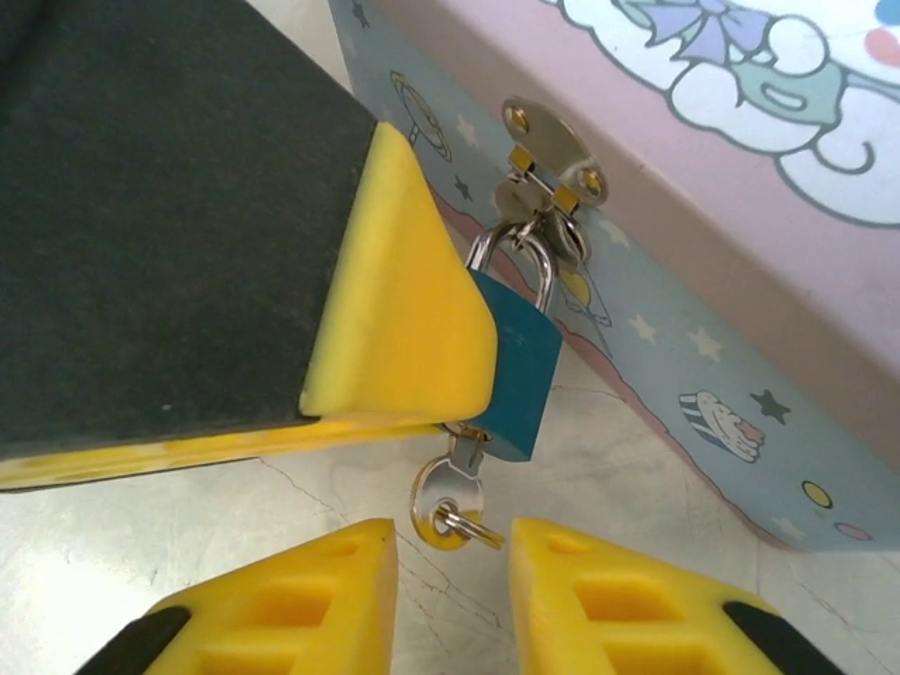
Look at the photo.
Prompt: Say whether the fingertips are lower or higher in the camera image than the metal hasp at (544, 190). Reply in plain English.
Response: The fingertips are lower in the camera image.

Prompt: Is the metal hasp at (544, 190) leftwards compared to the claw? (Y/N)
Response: N

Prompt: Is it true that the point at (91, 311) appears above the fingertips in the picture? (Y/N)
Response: Y.

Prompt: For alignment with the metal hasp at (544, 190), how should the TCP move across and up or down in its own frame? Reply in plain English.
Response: To line the gripper up with the metal hasp at (544, 190) in its own frame, it should move 1.7 cm to the right and 5.2 cm up.

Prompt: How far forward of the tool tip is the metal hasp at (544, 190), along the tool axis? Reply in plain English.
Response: The fingertips would draw level with the metal hasp at (544, 190) after a forward move of 3.6 cm.

